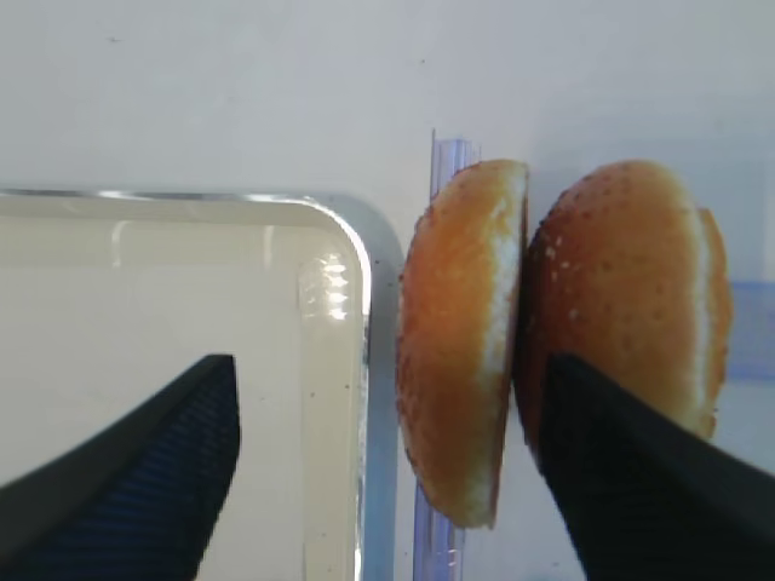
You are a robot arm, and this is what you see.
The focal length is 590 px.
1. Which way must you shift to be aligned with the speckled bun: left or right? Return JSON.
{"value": "right"}
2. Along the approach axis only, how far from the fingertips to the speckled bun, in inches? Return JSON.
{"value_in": 0.3}
